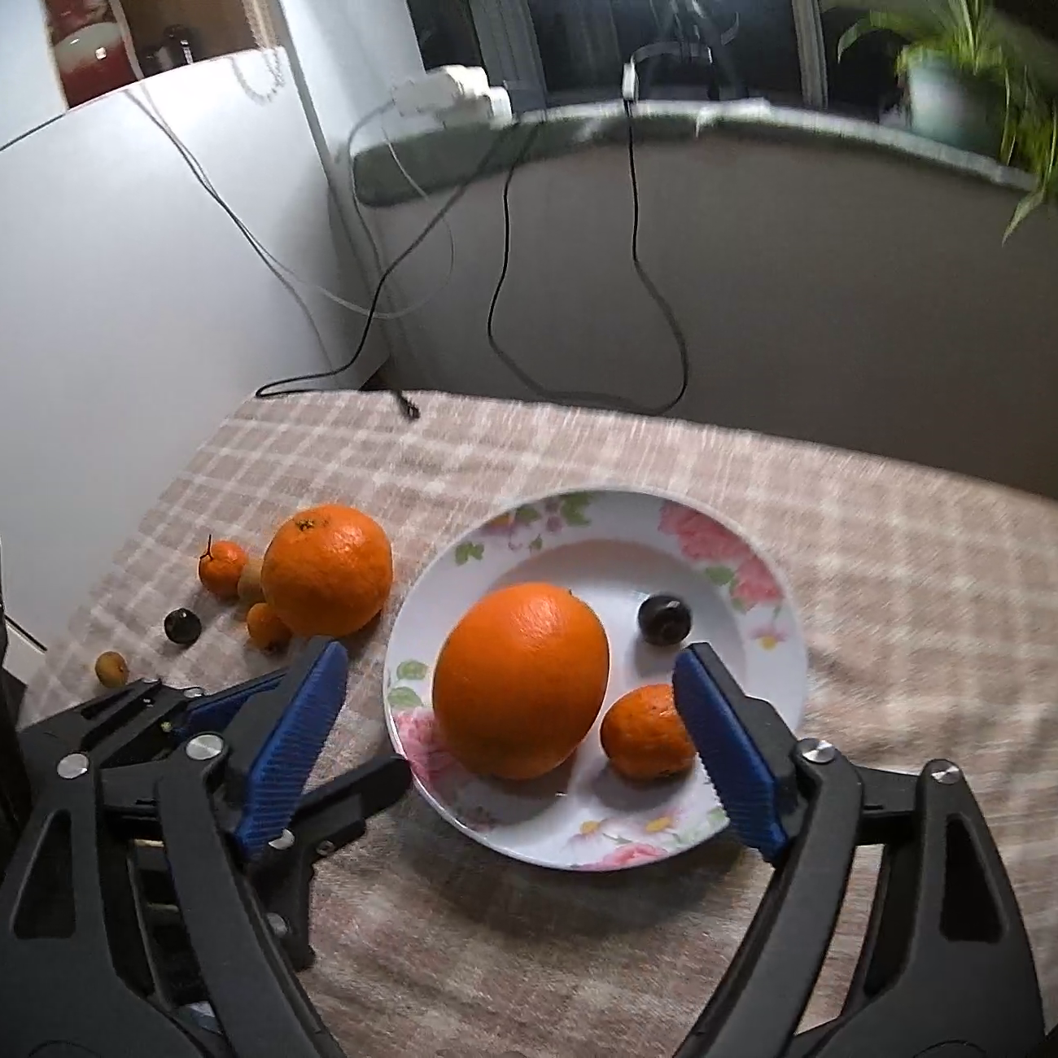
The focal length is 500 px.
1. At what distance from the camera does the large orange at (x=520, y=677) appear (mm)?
From the viewpoint of this photo, the large orange at (x=520, y=677) is 161 mm away.
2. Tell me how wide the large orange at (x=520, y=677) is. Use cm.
The span of the large orange at (x=520, y=677) from edge to edge is 6.2 cm.
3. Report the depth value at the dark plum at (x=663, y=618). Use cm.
Along the camera's viewing axis, the dark plum at (x=663, y=618) is 20.9 cm out.
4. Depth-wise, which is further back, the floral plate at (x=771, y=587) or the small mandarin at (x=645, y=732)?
Measured from the camera, the farther of the floral plate at (x=771, y=587) and the small mandarin at (x=645, y=732) is the floral plate.
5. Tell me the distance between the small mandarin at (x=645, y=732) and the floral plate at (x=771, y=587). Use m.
The distance separating the small mandarin at (x=645, y=732) and the floral plate at (x=771, y=587) is roughly 0.089 m.
